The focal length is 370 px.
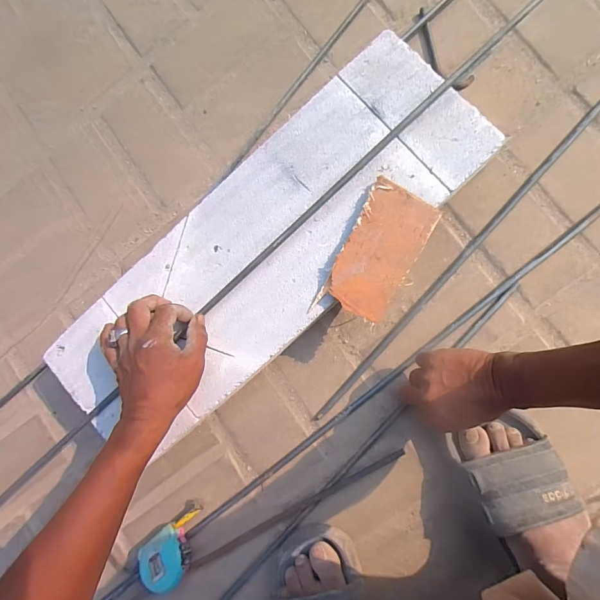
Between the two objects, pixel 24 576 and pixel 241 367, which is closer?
pixel 24 576

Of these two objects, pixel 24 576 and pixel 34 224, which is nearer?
pixel 24 576

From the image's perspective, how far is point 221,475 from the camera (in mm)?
520

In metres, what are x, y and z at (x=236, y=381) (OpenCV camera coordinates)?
(-0.077, 0.100, 0.451)

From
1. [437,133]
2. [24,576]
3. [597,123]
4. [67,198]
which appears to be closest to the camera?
[24,576]

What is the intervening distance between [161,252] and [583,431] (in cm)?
57.5

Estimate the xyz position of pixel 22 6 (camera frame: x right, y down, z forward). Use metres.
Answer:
(-0.419, -0.444, 0.560)

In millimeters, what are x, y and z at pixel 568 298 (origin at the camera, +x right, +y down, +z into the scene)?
(346, -2, 477)

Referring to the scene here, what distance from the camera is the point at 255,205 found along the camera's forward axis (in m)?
0.451

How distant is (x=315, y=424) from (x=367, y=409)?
0.074 meters

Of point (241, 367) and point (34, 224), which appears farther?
point (34, 224)

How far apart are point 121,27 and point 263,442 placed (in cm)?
64.2

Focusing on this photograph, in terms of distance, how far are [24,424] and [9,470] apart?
0.241 feet

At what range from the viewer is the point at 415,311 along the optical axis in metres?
0.497

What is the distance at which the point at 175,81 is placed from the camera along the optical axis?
54.0cm

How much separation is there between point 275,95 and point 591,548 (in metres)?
0.569

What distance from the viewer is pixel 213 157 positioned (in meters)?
0.538

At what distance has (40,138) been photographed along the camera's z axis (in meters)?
0.560

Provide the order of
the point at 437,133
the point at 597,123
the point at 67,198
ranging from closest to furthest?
the point at 437,133, the point at 597,123, the point at 67,198

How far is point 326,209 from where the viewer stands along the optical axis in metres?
0.444

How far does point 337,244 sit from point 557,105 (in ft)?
1.144

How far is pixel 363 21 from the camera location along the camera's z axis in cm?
51.3

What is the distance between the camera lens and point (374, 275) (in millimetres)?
426
